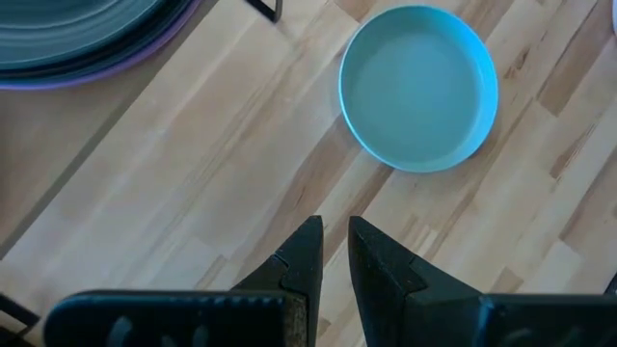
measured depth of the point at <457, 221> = 368 mm
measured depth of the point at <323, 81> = 348 mm
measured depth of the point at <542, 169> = 385 mm
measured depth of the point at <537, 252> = 382 mm
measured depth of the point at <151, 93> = 322 mm
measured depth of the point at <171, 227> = 322 mm
